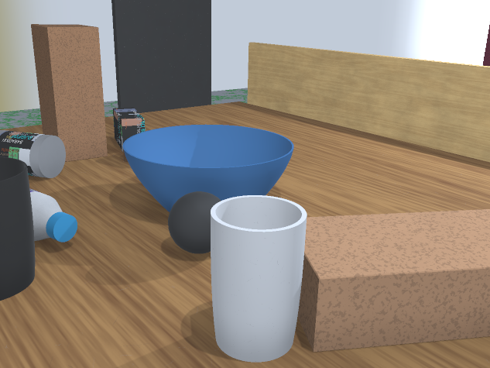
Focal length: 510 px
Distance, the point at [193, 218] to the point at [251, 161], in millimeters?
248 mm
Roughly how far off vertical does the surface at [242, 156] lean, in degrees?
31 degrees
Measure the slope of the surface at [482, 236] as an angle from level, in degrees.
0 degrees
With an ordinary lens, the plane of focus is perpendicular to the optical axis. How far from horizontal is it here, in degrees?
71 degrees
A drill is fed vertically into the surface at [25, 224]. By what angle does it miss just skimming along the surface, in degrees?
2 degrees
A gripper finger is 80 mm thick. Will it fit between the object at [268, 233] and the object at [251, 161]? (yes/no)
yes
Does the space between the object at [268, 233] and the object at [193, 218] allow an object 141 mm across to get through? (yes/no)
no
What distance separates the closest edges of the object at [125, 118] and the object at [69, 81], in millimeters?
32 mm
